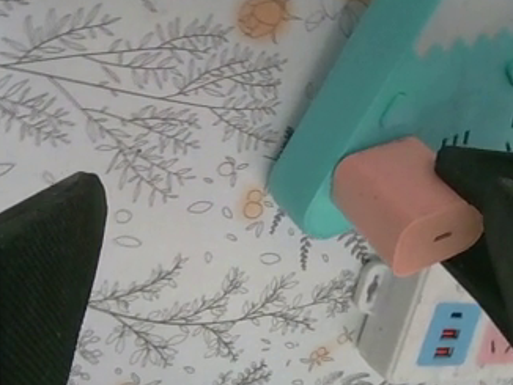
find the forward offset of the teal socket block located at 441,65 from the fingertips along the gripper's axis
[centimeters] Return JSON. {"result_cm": 8.9}
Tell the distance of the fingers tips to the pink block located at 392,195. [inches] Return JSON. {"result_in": 3.0}
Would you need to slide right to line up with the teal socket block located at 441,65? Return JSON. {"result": true}
